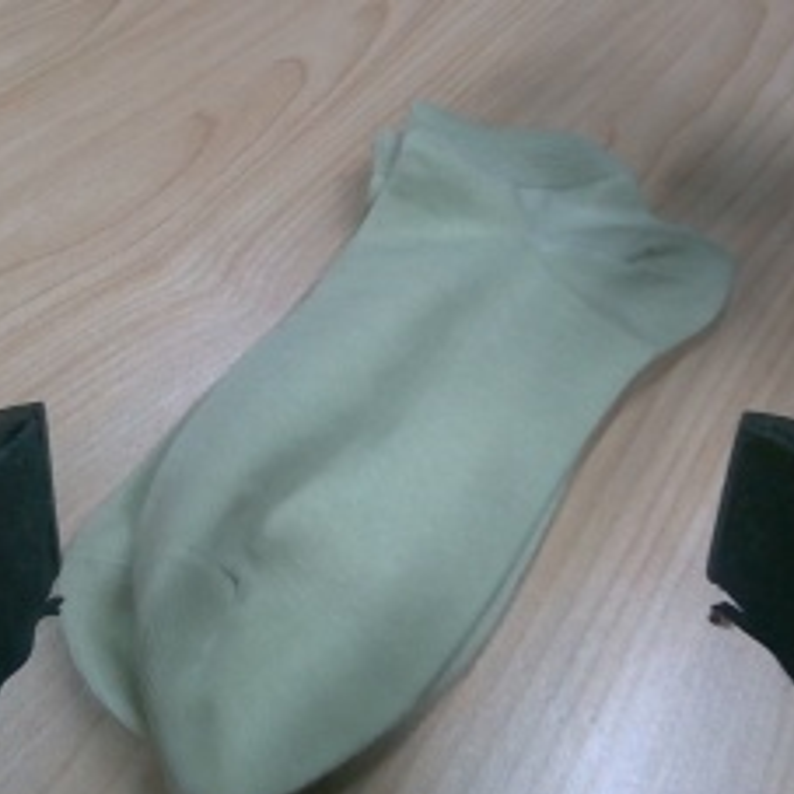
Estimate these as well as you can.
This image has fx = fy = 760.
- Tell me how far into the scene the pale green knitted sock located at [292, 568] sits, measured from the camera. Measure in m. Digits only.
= 0.142
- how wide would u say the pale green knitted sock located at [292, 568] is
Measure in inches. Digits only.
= 2.9
